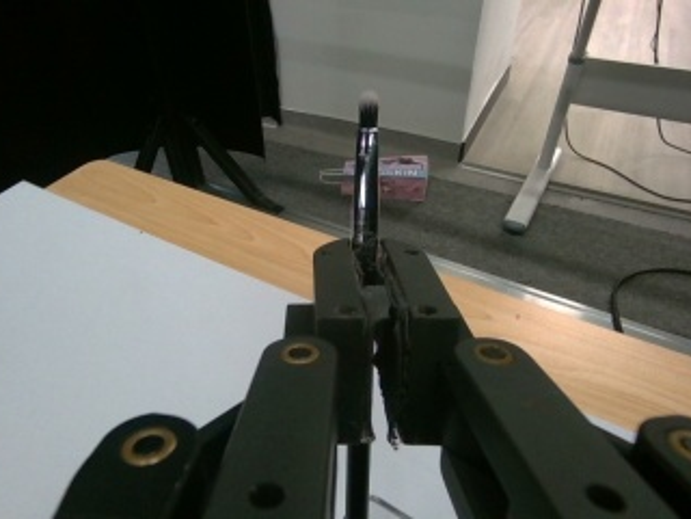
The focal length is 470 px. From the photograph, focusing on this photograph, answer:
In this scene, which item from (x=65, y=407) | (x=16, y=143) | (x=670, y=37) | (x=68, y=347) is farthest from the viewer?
(x=670, y=37)

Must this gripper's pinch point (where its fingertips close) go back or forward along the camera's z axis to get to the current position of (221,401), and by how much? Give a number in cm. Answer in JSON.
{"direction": "forward", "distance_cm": 20.8}

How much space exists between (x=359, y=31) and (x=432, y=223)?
0.727m

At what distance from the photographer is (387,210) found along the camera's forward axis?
153.1cm

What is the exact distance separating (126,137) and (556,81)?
1.898 m

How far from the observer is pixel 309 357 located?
0.072m

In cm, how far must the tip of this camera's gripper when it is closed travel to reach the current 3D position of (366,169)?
3.4

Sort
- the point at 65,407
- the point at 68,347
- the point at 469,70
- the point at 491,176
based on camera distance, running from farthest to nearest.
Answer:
the point at 491,176 > the point at 469,70 > the point at 68,347 > the point at 65,407

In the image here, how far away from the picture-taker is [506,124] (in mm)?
1935

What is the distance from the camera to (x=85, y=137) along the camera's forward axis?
1235 mm

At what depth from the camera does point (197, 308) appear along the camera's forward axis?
0.383 m

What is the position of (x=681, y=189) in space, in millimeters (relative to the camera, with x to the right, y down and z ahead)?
(1103, -231, 1594)

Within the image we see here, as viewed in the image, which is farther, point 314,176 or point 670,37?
point 670,37

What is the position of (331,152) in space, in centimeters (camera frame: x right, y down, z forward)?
(-5.7, -41.5, 182.3)

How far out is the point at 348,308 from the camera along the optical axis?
8.4 cm

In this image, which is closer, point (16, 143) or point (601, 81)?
point (16, 143)

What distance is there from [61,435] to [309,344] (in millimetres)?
310

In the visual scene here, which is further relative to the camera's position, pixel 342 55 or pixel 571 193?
pixel 342 55

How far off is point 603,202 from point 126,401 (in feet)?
5.238

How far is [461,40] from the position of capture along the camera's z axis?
1499 mm

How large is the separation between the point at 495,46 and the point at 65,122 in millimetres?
1464

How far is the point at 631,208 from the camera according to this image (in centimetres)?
152.2

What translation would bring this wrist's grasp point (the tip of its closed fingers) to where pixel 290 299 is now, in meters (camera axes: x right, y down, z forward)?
(-0.049, 0.027, 0.275)

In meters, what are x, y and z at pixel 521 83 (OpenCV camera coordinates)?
(0.813, -0.817, 2.214)

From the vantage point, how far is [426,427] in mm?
81

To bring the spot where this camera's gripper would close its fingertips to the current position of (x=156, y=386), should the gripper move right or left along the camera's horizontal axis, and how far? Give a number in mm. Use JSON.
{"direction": "left", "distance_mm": 139}

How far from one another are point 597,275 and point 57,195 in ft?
4.258
